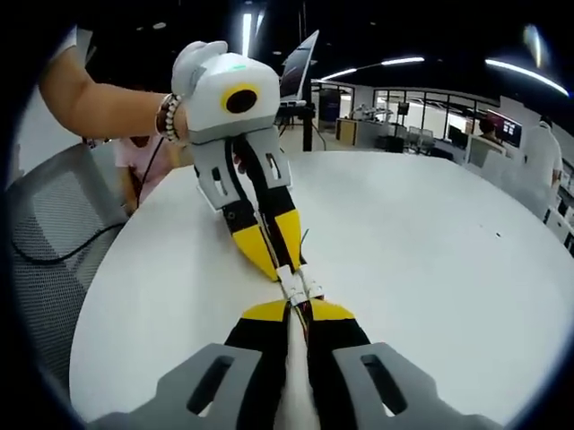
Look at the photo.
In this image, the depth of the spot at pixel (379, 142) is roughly 4495 mm.
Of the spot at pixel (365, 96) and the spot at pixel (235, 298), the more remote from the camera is the spot at pixel (365, 96).
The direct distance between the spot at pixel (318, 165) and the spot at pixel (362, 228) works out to 256 mm.
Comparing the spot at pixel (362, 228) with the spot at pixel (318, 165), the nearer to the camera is the spot at pixel (362, 228).
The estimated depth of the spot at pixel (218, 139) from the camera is 142 mm.
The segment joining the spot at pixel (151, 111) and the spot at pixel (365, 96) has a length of 6866 mm.
